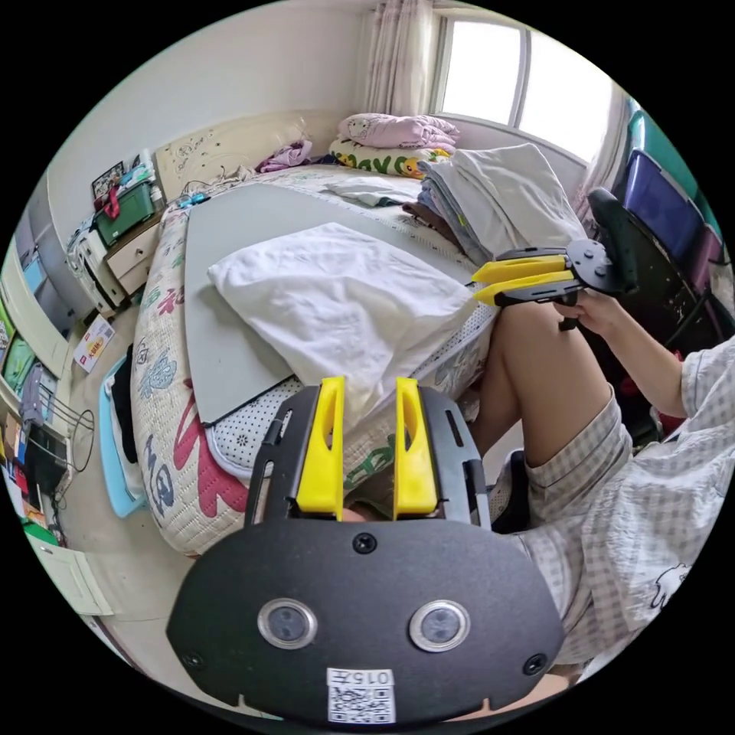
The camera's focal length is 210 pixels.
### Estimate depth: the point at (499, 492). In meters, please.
approx. 0.391 meters

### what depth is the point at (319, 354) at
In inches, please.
approx. 9.2 inches

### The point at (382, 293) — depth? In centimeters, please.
approx. 29.3 centimeters

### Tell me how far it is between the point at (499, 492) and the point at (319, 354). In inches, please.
approx. 19.0 inches

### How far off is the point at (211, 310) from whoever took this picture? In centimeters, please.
approx. 29.7 centimeters

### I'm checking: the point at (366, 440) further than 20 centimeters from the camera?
yes

